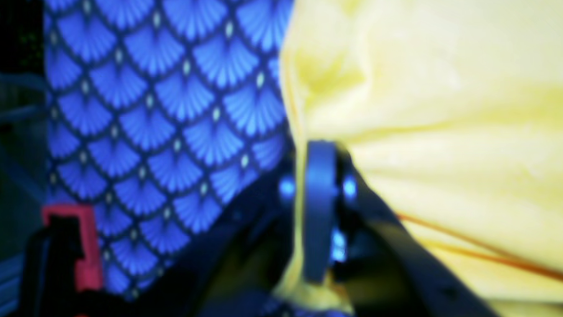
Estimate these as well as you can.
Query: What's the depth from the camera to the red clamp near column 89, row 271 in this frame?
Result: 8.6 inches.
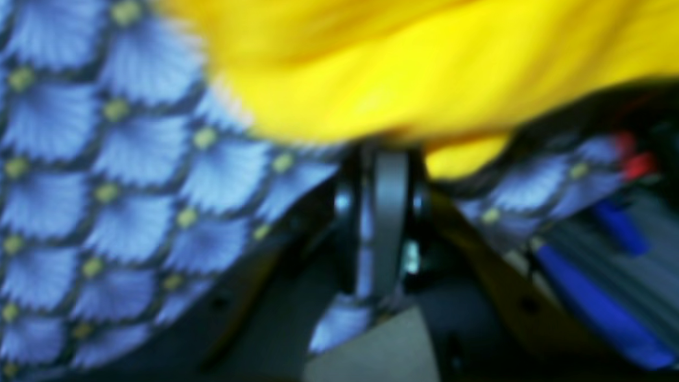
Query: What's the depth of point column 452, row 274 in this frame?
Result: 3.0 inches.
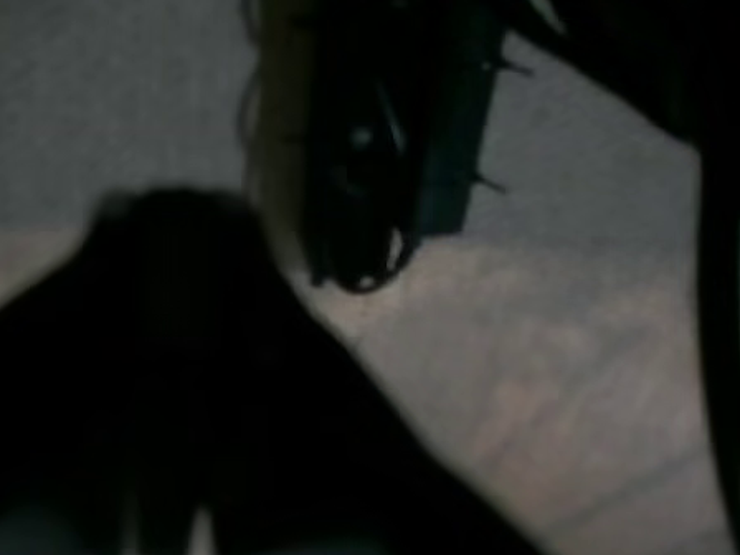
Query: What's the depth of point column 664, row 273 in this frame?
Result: 26.9 inches.
